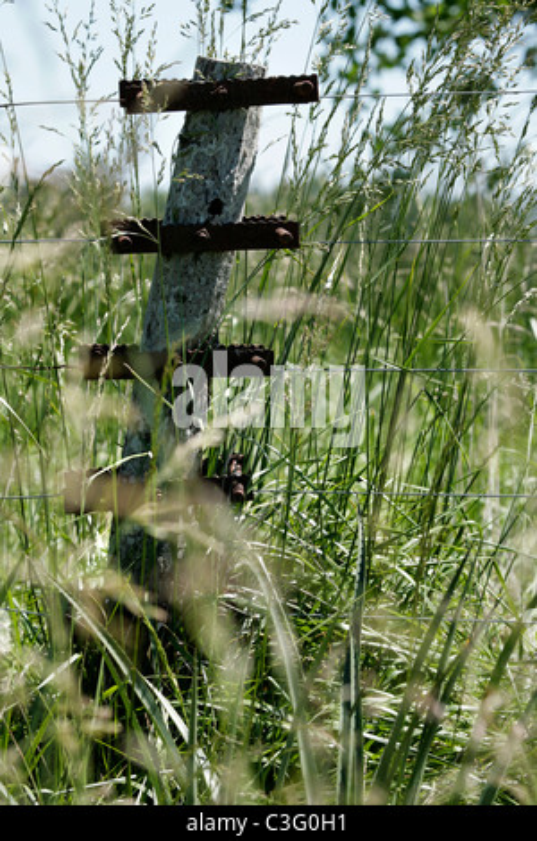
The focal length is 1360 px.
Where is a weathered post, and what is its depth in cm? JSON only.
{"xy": [185, 294], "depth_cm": 248.2}
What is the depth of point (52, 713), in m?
2.19
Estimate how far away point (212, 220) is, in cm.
246.7
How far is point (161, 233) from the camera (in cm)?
243.8
